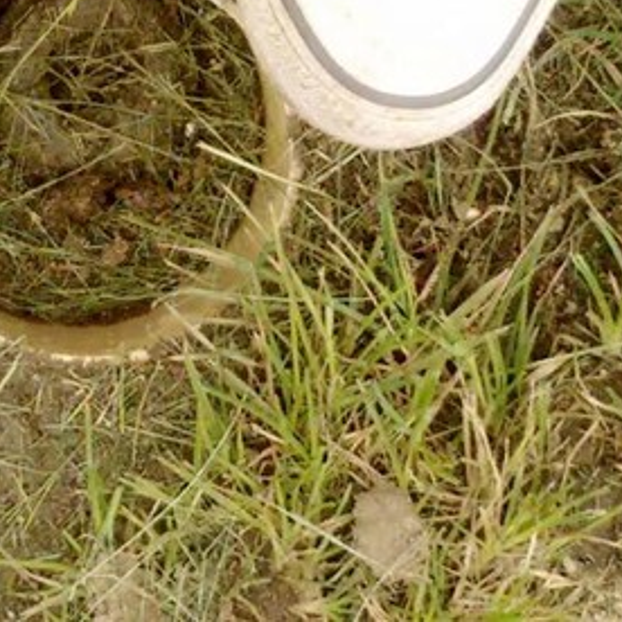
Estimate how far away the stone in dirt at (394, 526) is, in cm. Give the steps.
Edge pixels: (388, 482), (388, 581)
Physical size ≈ 2.7 cm
Size in pixels = 581 - 482 = 99 px
Focal length ≈ 2670 px
Distance = focal length · physical size / size in pixels = 2670 · 2.7 / 99 = 72.8 cm
